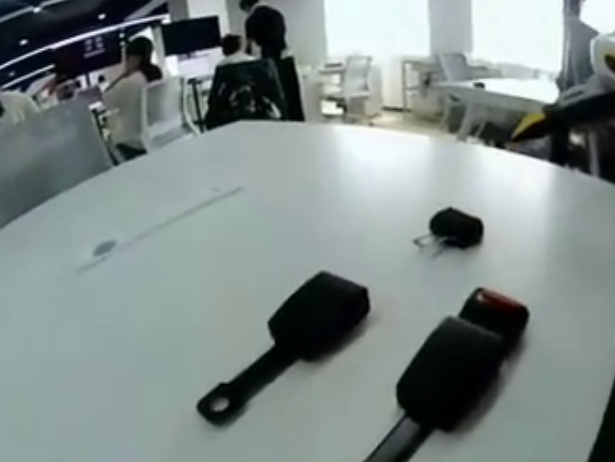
The spot at pixel [539, 43] lies at roughly 306.8 cm from the camera.
Seen from the camera, the spot at pixel [25, 451] lies at a depth of 22.0 cm.
The camera sees the spot at pixel [195, 244] at a depth of 47.8 cm.
Seen from the camera, of the spot at pixel [543, 442] and the spot at pixel [36, 388] the further one is the spot at pixel [36, 388].
Measured from the camera, the spot at pixel [352, 333] sits behind the spot at pixel [124, 434] by 6.9 cm.
